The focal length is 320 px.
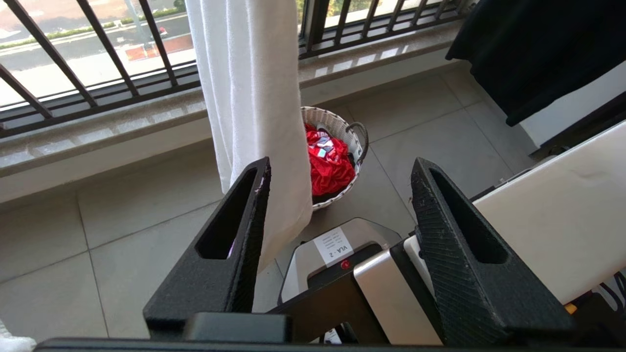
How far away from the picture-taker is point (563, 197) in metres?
0.219

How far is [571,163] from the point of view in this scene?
0.675 feet

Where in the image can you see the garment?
[254, 73]

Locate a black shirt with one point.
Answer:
(528,49)

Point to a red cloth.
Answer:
(330, 166)

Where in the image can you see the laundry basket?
(327, 116)
